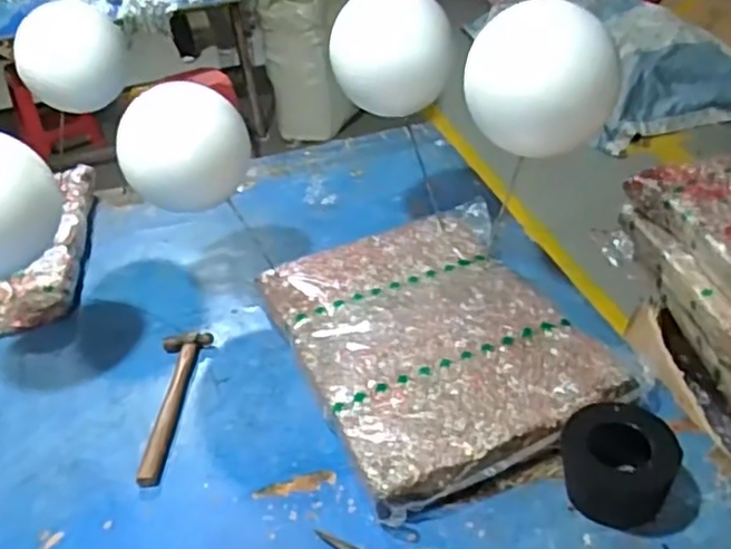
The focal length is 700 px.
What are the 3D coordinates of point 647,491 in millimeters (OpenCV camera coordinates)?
(294, 225, 729)

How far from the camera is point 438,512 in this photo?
786mm

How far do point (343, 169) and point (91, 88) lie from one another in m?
0.549

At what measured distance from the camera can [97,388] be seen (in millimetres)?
1060

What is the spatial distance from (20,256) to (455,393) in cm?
63.3

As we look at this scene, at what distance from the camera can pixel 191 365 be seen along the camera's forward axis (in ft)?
3.479

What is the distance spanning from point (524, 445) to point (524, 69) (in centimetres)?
46.4

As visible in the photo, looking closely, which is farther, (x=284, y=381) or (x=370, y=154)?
(x=370, y=154)

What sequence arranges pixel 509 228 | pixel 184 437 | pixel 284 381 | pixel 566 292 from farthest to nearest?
pixel 509 228 → pixel 566 292 → pixel 284 381 → pixel 184 437

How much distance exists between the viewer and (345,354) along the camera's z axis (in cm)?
95.3

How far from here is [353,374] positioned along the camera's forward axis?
91.6 centimetres

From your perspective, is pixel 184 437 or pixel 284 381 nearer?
pixel 184 437

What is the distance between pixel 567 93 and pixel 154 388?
71.1cm

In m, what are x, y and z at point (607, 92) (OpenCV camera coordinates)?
(0.311, -0.234, 0.900)

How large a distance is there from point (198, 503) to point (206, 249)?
0.622 metres

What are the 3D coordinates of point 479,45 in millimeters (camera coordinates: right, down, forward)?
(150, -300, 919)

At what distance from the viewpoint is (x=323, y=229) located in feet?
4.492

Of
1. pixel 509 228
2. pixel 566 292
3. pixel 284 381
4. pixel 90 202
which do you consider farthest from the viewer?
pixel 90 202

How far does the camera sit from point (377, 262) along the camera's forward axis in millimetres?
1135

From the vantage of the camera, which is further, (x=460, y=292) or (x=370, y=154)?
(x=370, y=154)

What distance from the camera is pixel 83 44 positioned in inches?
52.34

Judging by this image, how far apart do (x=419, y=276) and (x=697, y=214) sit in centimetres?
41.5

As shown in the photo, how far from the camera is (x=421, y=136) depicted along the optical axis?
5.605ft
